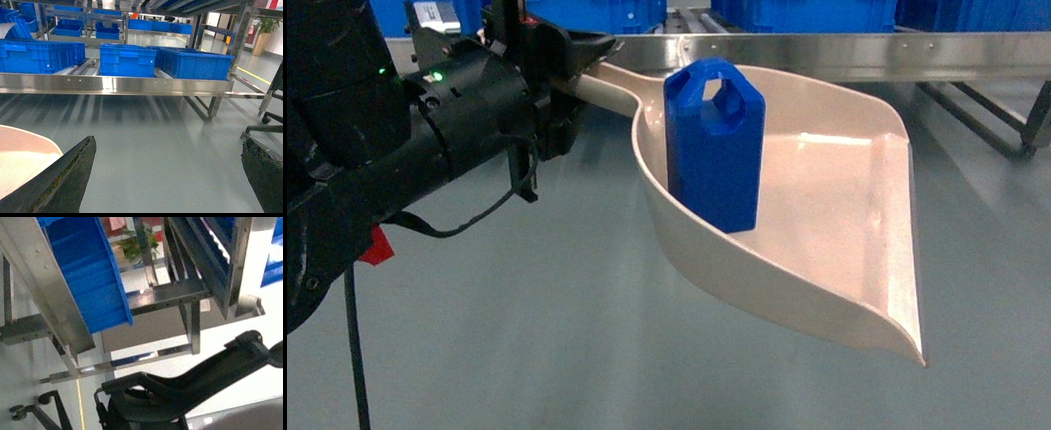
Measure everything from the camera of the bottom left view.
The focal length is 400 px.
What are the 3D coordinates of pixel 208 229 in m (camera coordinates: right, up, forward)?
(0.235, 0.327, 1.466)

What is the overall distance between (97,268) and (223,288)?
484 millimetres

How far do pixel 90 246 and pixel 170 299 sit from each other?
16.80 inches

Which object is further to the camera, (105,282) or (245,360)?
(245,360)

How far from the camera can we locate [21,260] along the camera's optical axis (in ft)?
3.23

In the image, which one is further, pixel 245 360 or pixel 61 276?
pixel 245 360

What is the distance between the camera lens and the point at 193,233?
1541 mm

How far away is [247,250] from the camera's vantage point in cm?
115.0

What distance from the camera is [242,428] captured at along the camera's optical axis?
0.08 metres

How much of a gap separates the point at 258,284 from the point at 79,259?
0.57 metres

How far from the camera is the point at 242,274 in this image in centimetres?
124.2

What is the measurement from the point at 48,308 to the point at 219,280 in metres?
0.60

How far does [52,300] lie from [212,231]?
2.126 feet

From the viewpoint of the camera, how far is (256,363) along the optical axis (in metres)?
1.54

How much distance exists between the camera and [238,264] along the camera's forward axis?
3.954 ft

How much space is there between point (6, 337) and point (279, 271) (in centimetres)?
96.7

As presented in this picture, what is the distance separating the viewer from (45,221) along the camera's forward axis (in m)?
0.98

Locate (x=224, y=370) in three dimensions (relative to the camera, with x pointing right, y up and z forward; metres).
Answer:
(0.316, -0.182, 1.528)

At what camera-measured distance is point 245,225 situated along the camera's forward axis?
3.536 feet

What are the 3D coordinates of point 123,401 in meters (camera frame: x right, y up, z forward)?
(-0.071, -0.310, 1.560)
